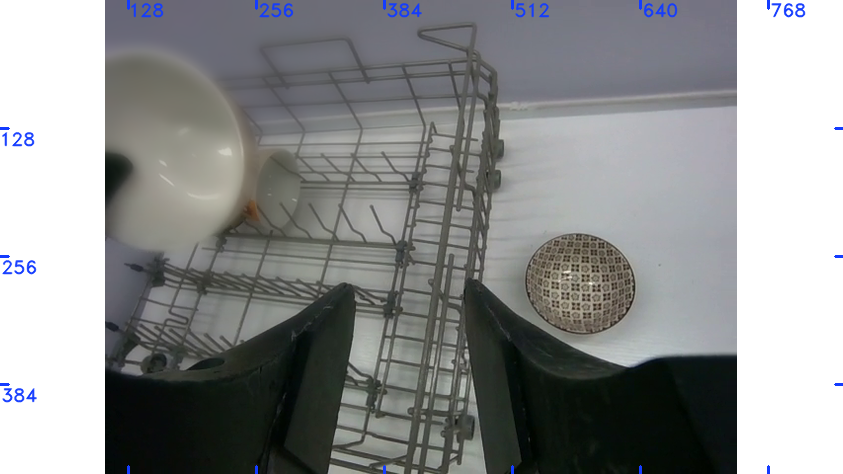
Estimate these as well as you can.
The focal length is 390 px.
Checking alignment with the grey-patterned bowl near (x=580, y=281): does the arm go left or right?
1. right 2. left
1.
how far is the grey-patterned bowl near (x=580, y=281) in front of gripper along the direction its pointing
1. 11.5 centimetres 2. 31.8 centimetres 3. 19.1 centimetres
3.
